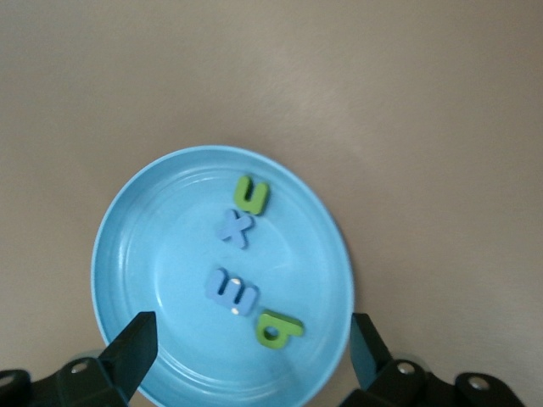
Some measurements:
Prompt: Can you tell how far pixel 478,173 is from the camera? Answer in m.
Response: Approximately 0.210 m.

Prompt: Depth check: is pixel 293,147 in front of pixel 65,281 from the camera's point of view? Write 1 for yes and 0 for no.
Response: 1

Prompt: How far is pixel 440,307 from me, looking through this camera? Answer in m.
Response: Approximately 0.217 m.

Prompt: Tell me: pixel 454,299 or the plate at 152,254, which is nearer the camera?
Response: Pixel 454,299.

